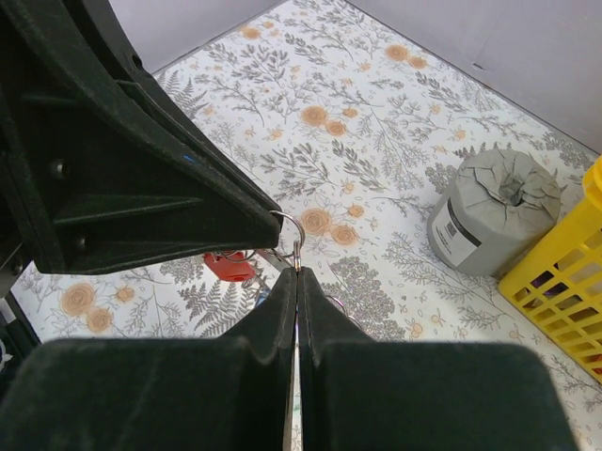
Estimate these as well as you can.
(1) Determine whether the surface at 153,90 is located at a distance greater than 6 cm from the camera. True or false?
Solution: true
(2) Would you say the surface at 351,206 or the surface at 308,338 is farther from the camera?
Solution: the surface at 351,206
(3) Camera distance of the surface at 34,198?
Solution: 11.1 cm
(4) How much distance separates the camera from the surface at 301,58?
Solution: 62.5 cm
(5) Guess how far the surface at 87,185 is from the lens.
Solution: 12.6 cm
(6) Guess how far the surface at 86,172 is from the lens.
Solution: 12.3 cm
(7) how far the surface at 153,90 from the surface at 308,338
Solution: 10.4 cm
